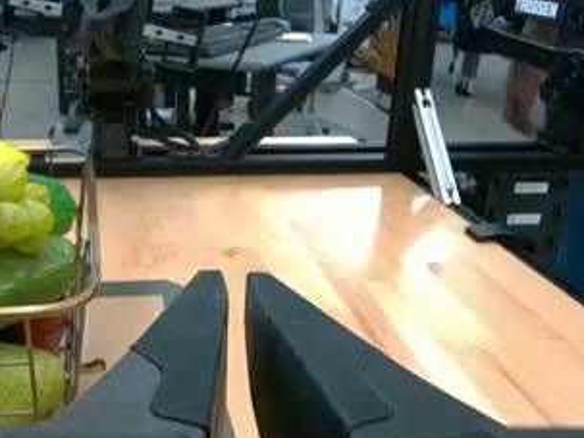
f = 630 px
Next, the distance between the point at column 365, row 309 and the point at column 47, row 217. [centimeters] 26.0 cm
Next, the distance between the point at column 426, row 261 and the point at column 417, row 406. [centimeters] 52.3 cm
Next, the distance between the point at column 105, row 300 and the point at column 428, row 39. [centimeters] 52.9 cm
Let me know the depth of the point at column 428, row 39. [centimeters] 78.9 cm
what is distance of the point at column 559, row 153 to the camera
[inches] 35.8 in
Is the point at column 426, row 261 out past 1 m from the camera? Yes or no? no
